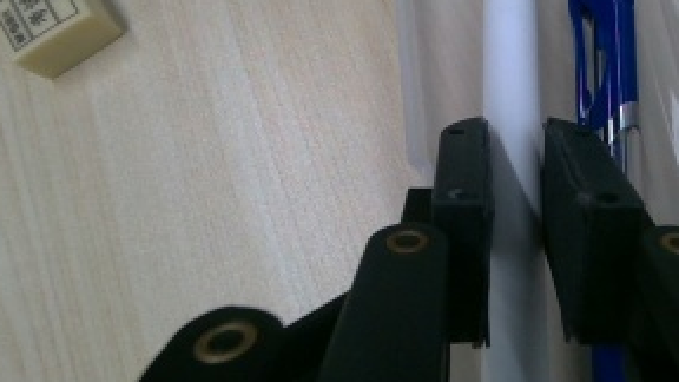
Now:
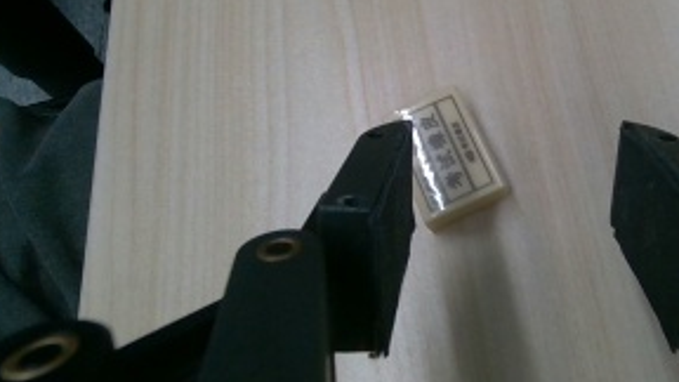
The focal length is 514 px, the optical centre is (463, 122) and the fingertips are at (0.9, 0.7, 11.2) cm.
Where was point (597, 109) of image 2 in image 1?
out of view
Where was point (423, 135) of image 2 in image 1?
out of view
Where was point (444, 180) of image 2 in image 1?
[28, 19]
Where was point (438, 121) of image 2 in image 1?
out of view
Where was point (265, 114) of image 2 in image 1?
out of view
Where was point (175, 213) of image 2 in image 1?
out of view
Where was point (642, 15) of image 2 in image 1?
out of view
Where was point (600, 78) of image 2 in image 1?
out of view
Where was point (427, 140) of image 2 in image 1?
out of view
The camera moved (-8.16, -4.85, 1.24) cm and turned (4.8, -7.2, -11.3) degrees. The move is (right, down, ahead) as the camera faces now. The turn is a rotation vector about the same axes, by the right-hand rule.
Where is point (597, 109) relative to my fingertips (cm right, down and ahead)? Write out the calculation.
Match in image 1: out of view, so can't triangulate
Depth by eye ≈ 14.8 cm
Right of the camera = (x − centre x) × depth ÷ focal length = (597 − 463) × 14.8 ÷ 514 = 3.9 cm
Down from the camera = (y − centre y) × depth ÷ focal length = (109 − 122) × 14.8 ÷ 514 = -0.4 cm
Offset = (right, down, depth) − fingertips = (3.9, -0.4, 14.8) − (0.9, 0.7, 11.2) = (3.0, -1.1, 3.6) cm
Is that point where the fingertips would close? no
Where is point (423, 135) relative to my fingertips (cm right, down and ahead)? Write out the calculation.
Match in image 1: out of view, so can't triangulate
Depth by eye ≈ 13.6 cm
Right of the camera = (x − centre x) × depth ÷ focal length = (423 − 463) × 13.6 ÷ 514 = -1.1 cm
Down from the camera = (y − centre y) × depth ÷ focal length = (135 − 122) × 13.6 ÷ 514 = 0.3 cm
Offset = (right, down, depth) − fingertips = (-1.1, 0.3, 13.6) − (0.9, 0.7, 11.2) = (-2.0, -0.4, 2.4) cm
Is that point where the fingertips would close? no
